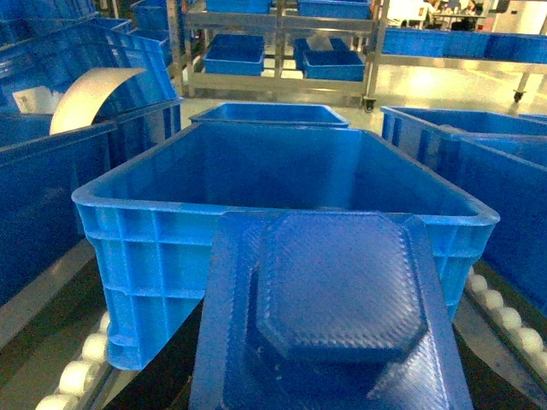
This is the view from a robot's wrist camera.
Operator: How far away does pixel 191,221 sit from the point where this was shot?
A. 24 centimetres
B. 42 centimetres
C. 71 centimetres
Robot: A
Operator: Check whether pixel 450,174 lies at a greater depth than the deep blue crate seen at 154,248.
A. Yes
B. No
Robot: A
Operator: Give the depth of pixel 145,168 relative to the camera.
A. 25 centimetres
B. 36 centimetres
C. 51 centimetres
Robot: B
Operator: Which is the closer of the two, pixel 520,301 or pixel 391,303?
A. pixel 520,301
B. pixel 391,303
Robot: B
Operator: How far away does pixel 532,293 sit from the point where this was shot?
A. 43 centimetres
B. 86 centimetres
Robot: A
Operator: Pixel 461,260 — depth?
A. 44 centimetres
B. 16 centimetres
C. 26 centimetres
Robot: C
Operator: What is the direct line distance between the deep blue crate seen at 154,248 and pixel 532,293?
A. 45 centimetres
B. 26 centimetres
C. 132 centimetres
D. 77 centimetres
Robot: A
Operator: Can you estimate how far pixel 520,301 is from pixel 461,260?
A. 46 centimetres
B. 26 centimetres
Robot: B
